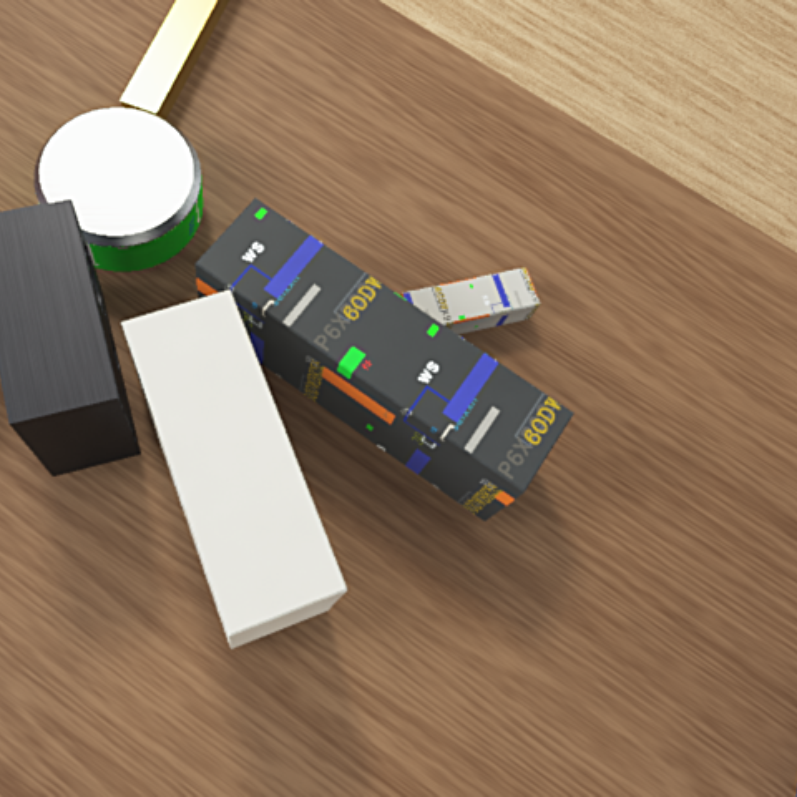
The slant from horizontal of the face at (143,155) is 0°.
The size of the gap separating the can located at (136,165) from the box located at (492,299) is 0.12m.
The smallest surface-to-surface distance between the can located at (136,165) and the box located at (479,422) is 0.03m.
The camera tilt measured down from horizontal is 67°.
